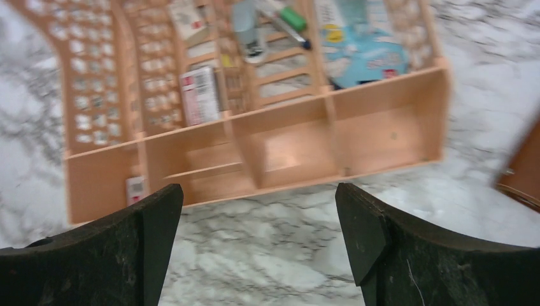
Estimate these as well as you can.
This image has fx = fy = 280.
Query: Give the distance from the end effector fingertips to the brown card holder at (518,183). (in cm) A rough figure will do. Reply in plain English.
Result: Right now, the brown card holder at (518,183) is 23 centimetres from the gripper tips.
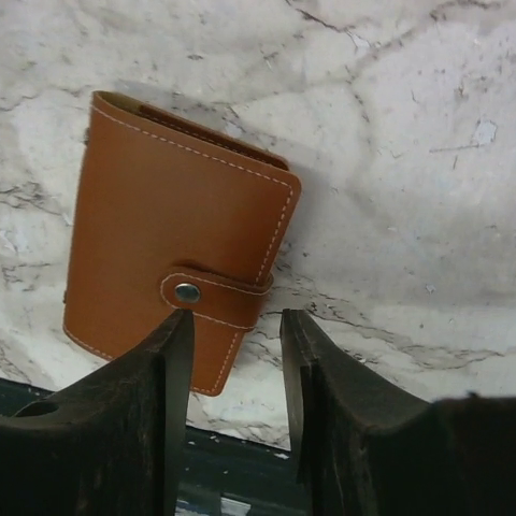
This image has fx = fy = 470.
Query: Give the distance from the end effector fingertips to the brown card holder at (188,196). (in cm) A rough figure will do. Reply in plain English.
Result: Right now, the brown card holder at (188,196) is 4 centimetres from the gripper tips.
